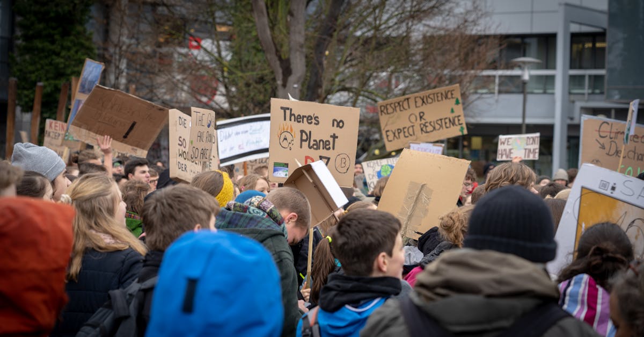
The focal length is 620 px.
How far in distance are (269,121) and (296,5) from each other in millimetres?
4855

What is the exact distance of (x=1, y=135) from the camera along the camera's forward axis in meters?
25.5

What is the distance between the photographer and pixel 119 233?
3438 mm

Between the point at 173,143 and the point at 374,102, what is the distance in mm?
12163

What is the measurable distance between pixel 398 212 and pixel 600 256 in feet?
8.82

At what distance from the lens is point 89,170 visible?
23.1 feet

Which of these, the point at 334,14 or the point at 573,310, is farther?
the point at 334,14

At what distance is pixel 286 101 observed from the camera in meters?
5.97

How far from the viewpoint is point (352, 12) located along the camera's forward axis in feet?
48.7

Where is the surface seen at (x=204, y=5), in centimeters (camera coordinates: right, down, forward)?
(-327, -453, 1728)

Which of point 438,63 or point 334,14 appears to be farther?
point 438,63

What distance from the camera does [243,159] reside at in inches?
316

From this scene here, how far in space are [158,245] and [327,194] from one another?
1746 millimetres

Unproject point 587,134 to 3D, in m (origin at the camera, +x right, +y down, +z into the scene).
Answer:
(3.33, -0.43, 7.77)

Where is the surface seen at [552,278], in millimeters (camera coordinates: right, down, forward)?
(1215, 577, 3270)

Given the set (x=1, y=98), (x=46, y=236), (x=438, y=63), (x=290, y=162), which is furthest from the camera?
(x=1, y=98)

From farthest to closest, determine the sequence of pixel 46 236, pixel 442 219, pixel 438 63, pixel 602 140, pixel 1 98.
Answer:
pixel 1 98, pixel 438 63, pixel 602 140, pixel 442 219, pixel 46 236

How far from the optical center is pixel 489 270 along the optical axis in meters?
1.94

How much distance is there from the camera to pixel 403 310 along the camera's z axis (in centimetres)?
211

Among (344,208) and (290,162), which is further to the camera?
(344,208)

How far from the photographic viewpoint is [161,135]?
874 inches

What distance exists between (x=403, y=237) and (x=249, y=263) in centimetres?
391

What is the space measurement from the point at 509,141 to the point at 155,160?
47.5 ft
